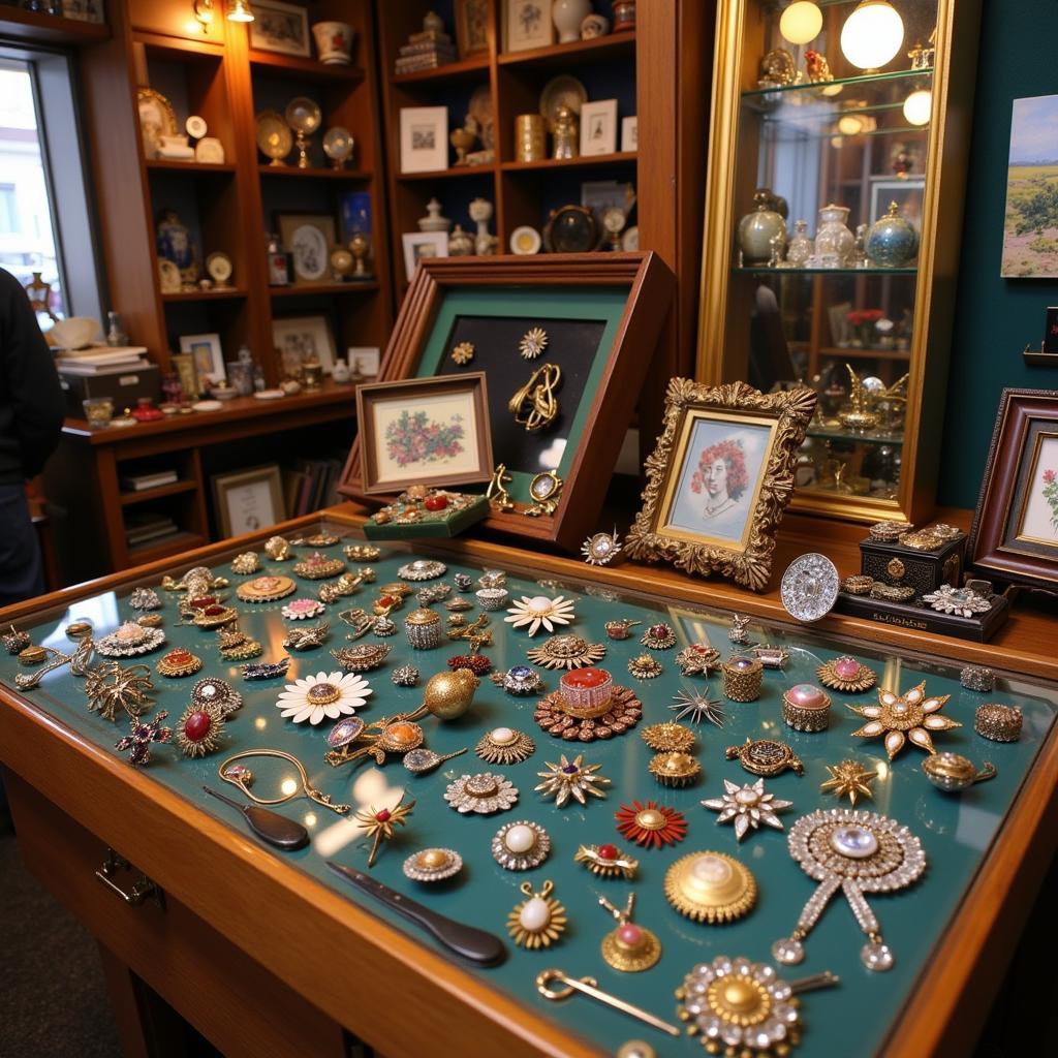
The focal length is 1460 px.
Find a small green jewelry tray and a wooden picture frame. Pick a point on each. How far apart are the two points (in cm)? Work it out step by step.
Small green jewelry tray: at (431, 524), depth ≈ 155.4 cm
Wooden picture frame: at (609, 366), depth ≈ 154.5 cm
Gap across the image ≈ 25.3 cm
Depth gap = 155.4 - 154.5 = 0.9 cm
Straight-line distance = √(gap across the image² + depth gap²) = √(25.3² + 0.9²) = 25.3 cm
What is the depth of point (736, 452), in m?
1.467
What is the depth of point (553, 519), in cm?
154.7
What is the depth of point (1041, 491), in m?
1.356
